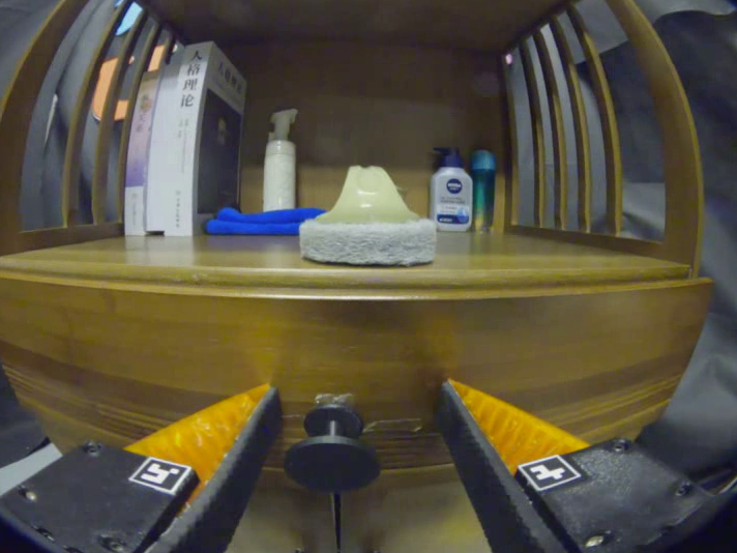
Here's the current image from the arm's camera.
1. Depth-wise, the surface at (381, 125) or the surface at (420, 454): which comes first?
the surface at (420, 454)
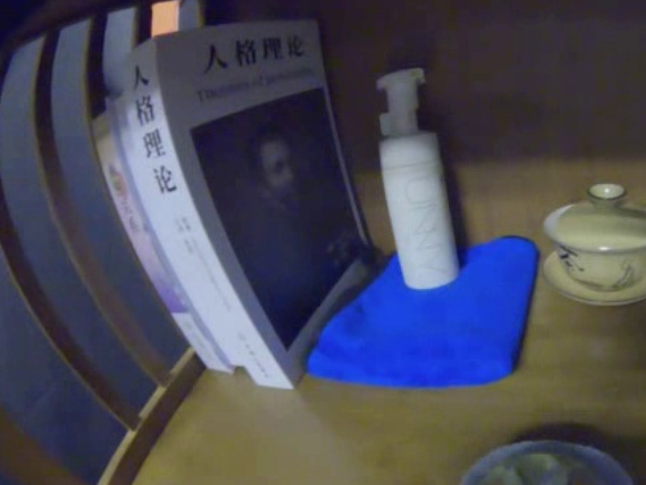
2. Depth-wise, the white pump bottle @ (416, 192) or the blue cloth @ (432, 323): which comes first?
the blue cloth
